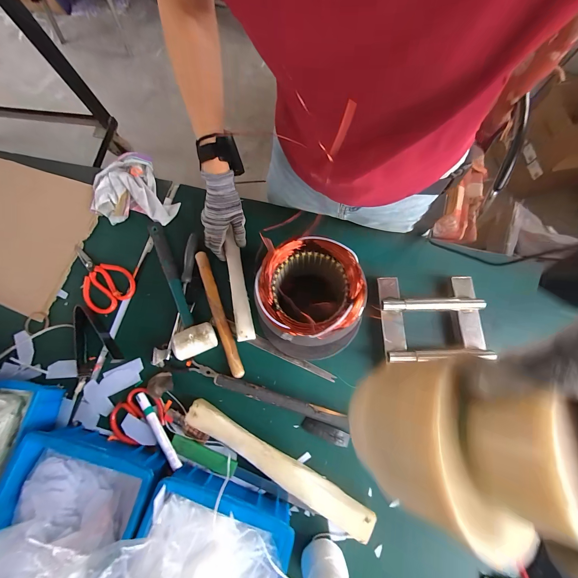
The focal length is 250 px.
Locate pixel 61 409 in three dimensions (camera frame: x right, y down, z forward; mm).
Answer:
(-396, 210, 440)

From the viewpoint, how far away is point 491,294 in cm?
54.9

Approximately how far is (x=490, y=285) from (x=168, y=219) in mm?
715

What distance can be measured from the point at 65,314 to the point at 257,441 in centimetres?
45.0

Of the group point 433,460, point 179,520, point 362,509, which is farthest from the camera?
point 362,509

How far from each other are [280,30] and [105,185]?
0.509m

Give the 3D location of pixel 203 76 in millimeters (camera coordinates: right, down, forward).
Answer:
(-121, -300, 358)

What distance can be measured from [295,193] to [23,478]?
629 mm

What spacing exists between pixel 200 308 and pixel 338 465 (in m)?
0.372

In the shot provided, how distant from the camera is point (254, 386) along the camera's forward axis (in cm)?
44.4

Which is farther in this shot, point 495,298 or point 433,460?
point 495,298

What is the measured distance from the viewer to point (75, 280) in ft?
1.655

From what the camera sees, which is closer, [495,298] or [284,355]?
[284,355]

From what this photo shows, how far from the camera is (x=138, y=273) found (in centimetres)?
51.5

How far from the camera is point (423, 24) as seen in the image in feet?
0.553

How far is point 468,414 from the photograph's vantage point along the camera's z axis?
14.5 cm

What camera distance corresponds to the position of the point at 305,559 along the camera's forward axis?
0.383 metres

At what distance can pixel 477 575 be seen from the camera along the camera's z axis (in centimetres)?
39.0

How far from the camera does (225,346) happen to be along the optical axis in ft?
1.516

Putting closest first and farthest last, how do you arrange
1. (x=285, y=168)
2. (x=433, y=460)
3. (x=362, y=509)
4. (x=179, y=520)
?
(x=433, y=460), (x=179, y=520), (x=362, y=509), (x=285, y=168)

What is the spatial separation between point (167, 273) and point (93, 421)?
283 millimetres

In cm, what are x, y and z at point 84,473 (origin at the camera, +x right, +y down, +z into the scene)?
(-30.8, 27.7, 38.1)

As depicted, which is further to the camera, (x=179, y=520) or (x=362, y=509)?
(x=362, y=509)
